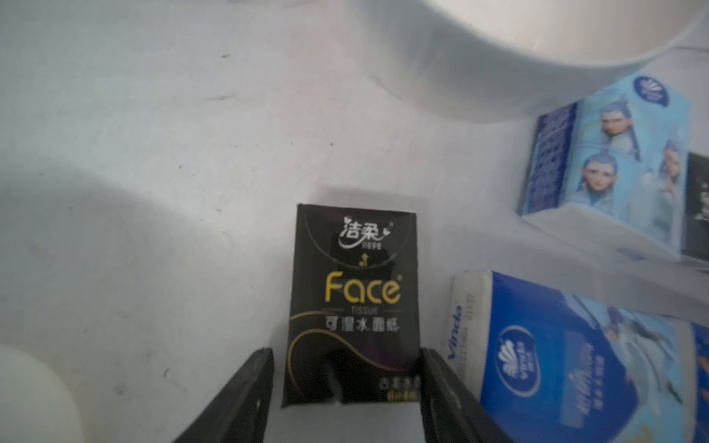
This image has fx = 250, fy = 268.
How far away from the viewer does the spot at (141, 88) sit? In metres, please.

approximately 0.110 meters

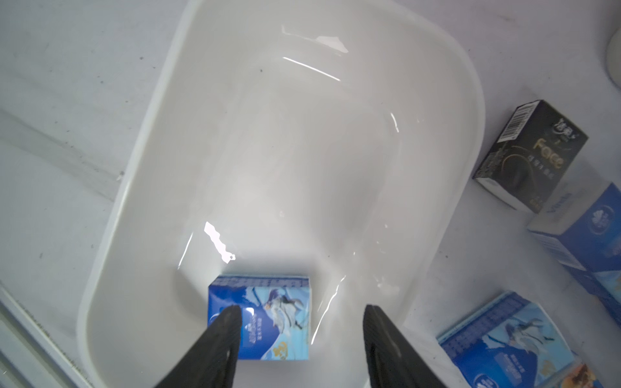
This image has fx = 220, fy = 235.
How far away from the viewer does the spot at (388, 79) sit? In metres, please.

approximately 0.169 meters

